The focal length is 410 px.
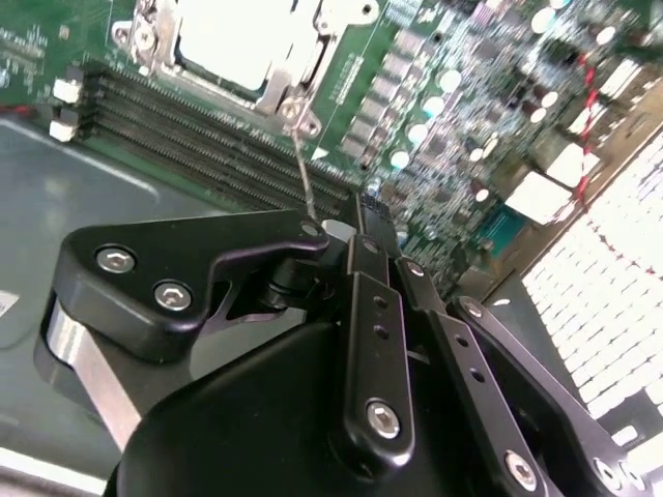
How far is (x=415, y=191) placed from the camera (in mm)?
211

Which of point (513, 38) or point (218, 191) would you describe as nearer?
point (513, 38)

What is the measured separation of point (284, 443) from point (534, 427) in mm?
64

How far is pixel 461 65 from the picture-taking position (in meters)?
0.178

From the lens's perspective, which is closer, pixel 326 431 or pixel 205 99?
pixel 326 431

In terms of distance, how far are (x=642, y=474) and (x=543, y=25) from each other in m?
0.156

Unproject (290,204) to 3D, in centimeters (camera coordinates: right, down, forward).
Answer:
(-2.1, -2.2, 22.0)

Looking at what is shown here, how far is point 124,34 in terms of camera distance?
0.183m

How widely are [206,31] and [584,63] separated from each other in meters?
0.152

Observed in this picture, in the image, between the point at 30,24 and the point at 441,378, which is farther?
the point at 30,24

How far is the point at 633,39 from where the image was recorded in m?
0.163

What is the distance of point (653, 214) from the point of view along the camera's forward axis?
139 mm

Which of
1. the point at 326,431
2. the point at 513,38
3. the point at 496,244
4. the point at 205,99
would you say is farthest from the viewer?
the point at 496,244

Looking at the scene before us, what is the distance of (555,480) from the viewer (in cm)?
8.2

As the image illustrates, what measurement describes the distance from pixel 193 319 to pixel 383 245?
79 millimetres

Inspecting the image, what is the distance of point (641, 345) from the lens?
4.91 inches

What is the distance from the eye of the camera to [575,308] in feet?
0.507

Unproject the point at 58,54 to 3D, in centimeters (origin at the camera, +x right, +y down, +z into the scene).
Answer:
(-12.8, -9.0, 19.0)

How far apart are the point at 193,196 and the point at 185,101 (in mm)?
51

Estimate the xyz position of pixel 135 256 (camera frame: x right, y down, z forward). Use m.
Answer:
(-0.037, 0.002, 0.077)

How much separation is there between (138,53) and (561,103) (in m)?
0.192

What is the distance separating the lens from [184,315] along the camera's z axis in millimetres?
71

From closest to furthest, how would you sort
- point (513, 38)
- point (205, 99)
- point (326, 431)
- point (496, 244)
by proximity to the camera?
point (326, 431) < point (513, 38) < point (205, 99) < point (496, 244)
